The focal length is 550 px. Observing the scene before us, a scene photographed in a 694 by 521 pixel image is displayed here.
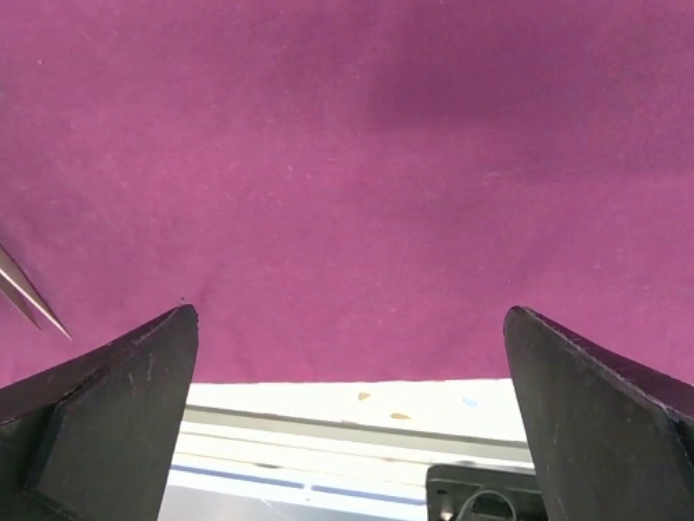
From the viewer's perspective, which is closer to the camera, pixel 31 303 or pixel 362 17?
pixel 362 17

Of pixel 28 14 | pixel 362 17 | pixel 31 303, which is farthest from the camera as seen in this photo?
pixel 31 303

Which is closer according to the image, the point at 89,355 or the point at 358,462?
the point at 89,355

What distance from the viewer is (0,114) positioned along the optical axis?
0.210 m

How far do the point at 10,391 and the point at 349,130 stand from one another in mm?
129

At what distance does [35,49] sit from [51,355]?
0.204m

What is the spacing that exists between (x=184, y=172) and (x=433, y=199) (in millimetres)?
97

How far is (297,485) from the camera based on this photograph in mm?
382

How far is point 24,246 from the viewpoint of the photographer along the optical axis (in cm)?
26.4

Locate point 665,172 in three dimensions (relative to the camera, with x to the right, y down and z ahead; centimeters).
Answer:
(10.2, -2.8, 17.0)

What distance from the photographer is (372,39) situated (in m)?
0.162

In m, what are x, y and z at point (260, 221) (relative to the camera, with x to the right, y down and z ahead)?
(-0.035, -0.016, 0.221)

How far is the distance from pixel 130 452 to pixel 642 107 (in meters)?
0.162

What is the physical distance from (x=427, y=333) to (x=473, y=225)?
0.213 ft

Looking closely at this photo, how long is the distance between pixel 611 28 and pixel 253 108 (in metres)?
0.113

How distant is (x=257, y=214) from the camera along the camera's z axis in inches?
8.63

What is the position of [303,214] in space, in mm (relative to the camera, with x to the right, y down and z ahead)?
(-17, -18, 214)

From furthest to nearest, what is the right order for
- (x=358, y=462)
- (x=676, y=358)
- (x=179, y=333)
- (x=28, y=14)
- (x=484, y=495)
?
(x=358, y=462) → (x=484, y=495) → (x=676, y=358) → (x=28, y=14) → (x=179, y=333)

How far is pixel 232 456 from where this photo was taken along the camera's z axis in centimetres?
37.7

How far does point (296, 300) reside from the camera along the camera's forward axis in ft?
0.818

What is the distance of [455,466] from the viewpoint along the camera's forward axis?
32.4cm

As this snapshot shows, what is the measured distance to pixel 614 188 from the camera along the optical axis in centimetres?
17.8

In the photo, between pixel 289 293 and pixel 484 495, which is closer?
pixel 289 293
